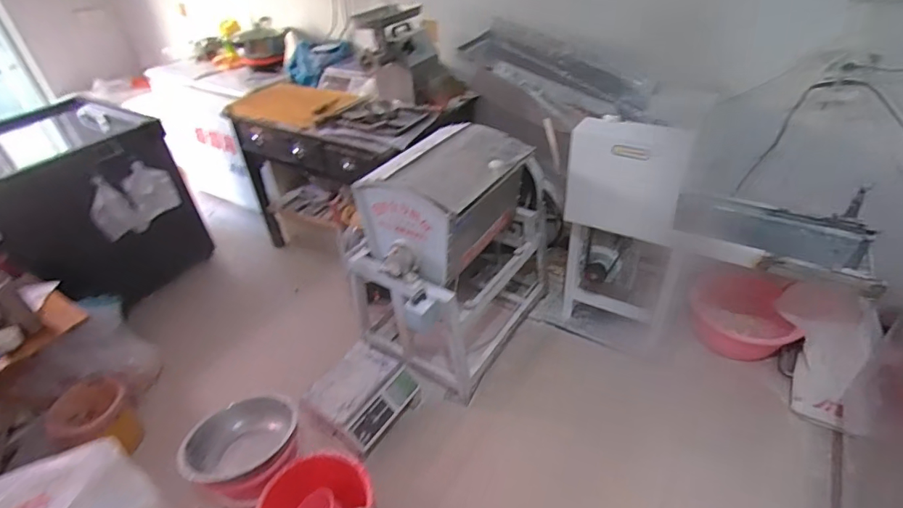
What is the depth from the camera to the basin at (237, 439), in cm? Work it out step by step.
Edge pixels: (178, 471), (296, 409)
True span across the line of sight ~ 40.0 cm
Span in pixels = sqrt((296 - 178)**2 + (471 - 409)**2) = 133 px
Focal length ~ 470 px
Depth = focal length * true span / span in pixels = 470 * 40.0 / 133 = 141.4 cm
